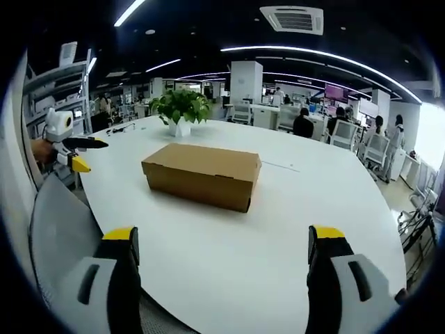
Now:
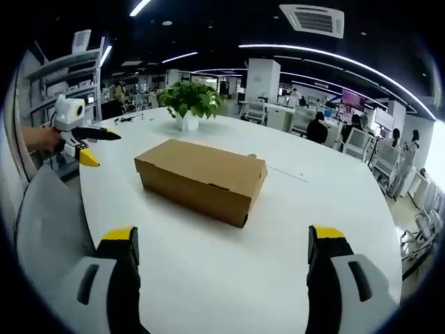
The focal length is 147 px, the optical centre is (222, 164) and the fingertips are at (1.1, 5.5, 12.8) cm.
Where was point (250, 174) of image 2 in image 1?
[248, 164]
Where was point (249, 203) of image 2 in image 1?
[251, 188]
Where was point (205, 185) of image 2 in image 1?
[211, 177]
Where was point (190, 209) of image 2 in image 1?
[197, 202]
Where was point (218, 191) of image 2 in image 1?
[223, 180]
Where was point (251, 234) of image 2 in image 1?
[254, 218]
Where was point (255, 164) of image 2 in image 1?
[250, 157]
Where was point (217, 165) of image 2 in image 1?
[218, 160]
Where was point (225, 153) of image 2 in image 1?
[223, 150]
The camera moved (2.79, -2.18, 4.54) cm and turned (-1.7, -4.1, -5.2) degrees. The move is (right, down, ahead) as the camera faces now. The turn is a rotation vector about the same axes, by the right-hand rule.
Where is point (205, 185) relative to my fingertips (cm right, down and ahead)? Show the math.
Same point in image 1: (211, 177)
Lens distortion: small
With the camera's turn undone = (211, 177) rotated by (1.7, 4.1, 5.2) degrees = (221, 172)
Shift in x = 221 - 205 = 16 px
Pixels from centre = 221 - 222 = -1 px
Depth = (focal length * move right - pixels from centre * move ahead) / shift = (147 * 2.79 - (-1) * 4.54) / 16 = (410.13 - (-4.54)) / 16 = 414.67 / 16 = 25.9 cm
Right of the camera = (x - centre x) * depth / focal length = (205 - 222) * 25.9 / 147 = -3.0 cm
Down from the camera = (y - centre y) * depth / focal length = (185 - 164) * 25.9 / 147 = 3.7 cm
Offset = (right, down, depth) - fingertips = (-3.0, 3.7, 25.9) - (1.1, 5.5, 12.8) = (-4.1, -1.8, 13.1) cm
Is that point where the fingertips would close? no
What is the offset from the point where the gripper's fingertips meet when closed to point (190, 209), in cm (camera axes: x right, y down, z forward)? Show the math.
Same point in image 1: (197, 202)
Lens distortion: small
With the camera's turn undone = (197, 202) rotated by (1.7, 4.1, 5.2) degrees = (205, 195)
Shift in x = 205 - 190 = 15 px
Pixels from centre = 205 - 222 = -17 px
Depth = (focal length * move right - pixels from centre * move ahead) / shift = (147 * 2.79 - (-17) * 4.54) / 15 = (410.13 - (-77.18)) / 15 = 487.31 / 15 = 32.5 cm
Right of the camera ≈ -7.5 cm
Down from the camera ≈ 10.6 cm
Offset = (right, down, depth) - fingertips = (-7.5, 10.6, 32.5) - (1.1, 5.5, 12.8) = (-8.6, 5.1, 19.7) cm
Is that point where the fingertips would close? no
